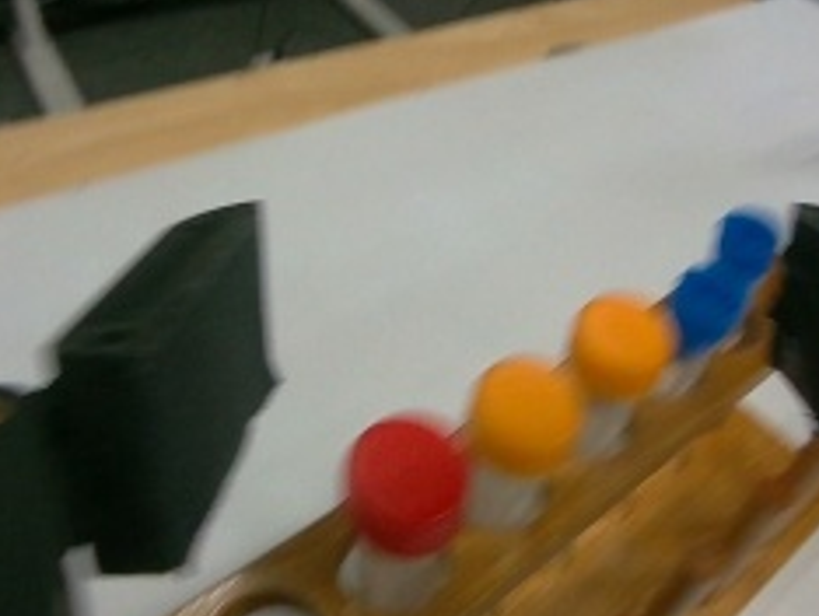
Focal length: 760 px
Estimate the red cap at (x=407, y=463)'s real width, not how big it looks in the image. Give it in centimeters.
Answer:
roughly 1.9 cm
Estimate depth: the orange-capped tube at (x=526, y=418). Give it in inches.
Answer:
roughly 5.5 in
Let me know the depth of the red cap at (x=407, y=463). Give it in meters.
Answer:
roughly 0.126 m
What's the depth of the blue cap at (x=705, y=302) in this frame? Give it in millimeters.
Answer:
roughly 174 mm
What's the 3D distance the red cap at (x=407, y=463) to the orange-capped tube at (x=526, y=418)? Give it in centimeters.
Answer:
roughly 2.5 cm
